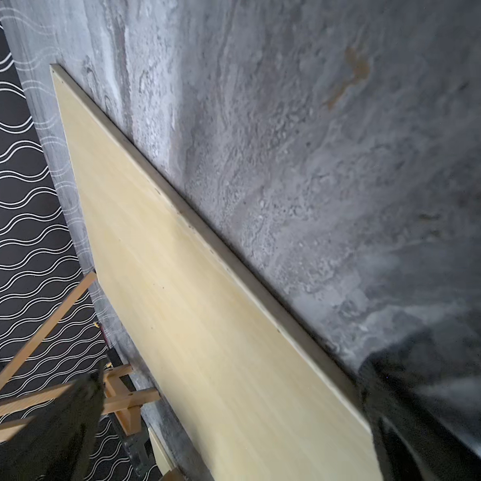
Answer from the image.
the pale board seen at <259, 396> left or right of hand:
right
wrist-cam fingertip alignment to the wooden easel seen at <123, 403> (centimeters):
15 left and 27 down
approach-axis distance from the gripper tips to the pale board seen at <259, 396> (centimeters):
3
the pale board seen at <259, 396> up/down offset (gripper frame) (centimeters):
5 down
